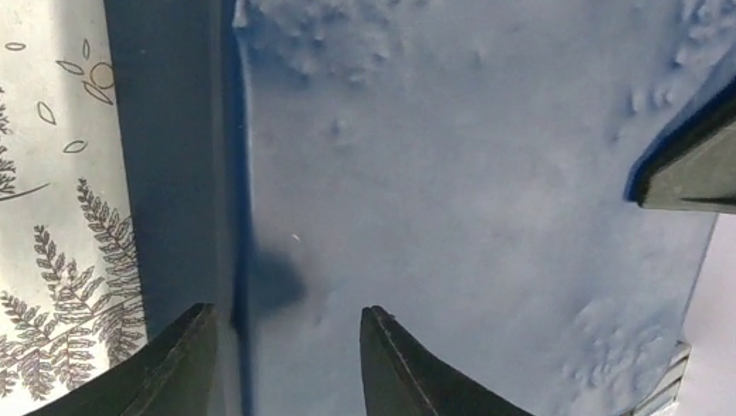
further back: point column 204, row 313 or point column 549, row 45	point column 549, row 45
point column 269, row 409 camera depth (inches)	6
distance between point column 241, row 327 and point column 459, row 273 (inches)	3
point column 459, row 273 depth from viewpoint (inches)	7
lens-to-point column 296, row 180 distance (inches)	5
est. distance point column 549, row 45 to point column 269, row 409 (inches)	5
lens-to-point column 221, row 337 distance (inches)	6
